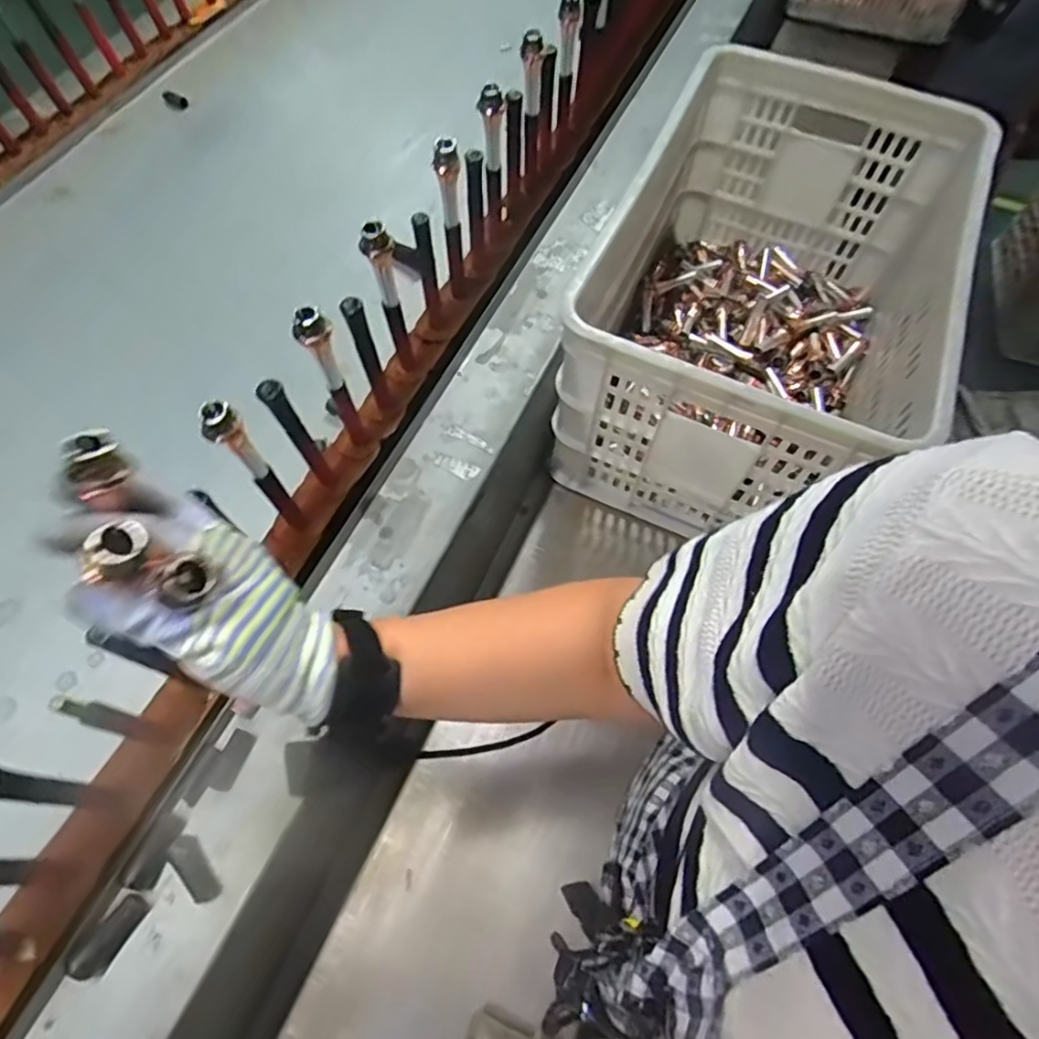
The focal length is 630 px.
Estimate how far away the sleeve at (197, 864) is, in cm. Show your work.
Opposite edges: (176, 838), (210, 902)
Physical span ≈ 5.4 cm
Span in the image = √((210 - 176)² + (902 - 838)²) = 72 px
Depth = focal length × physical span / span in the image = 630 × 5.4 / 72 = 47.2 cm
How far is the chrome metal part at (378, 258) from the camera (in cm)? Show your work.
Opposite edges: (364, 223), (399, 305)
Physical span ≈ 7.7 cm
Span in the image = √((399 - 364)² + (305 - 223)²) = 89 px
Depth = focal length × physical span / span in the image = 630 × 7.7 / 89 = 54.5 cm
